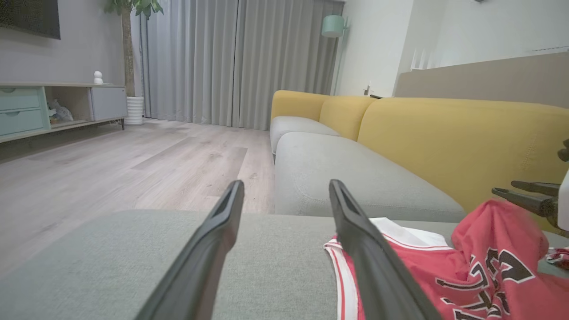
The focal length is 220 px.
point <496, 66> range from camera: 94.3 cm
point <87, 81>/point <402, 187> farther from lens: point <87, 81>
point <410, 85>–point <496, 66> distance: 64.0 cm
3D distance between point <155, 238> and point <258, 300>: 18.8 cm
